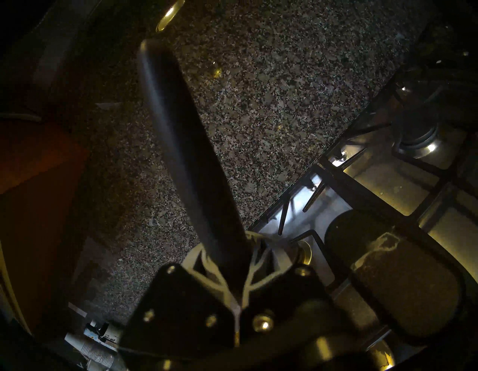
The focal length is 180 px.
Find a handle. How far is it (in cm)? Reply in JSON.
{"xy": [189, 157], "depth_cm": 7.4}
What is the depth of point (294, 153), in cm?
43.1
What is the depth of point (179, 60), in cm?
35.3
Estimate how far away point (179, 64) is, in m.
0.356
